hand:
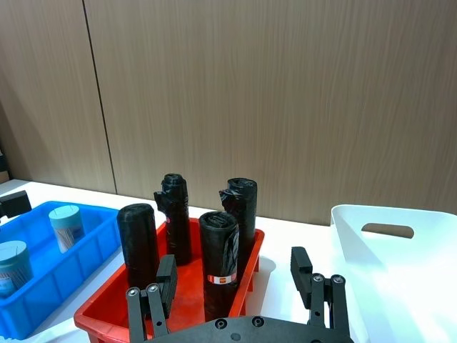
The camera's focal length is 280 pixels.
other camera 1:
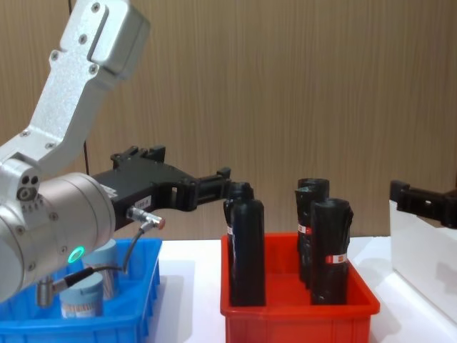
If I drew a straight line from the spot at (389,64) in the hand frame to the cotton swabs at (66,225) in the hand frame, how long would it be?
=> Approximately 0.61 m.
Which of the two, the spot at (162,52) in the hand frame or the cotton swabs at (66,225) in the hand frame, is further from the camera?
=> The spot at (162,52) in the hand frame sits farther back.
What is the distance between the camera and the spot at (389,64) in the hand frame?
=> Close to 0.46 m.
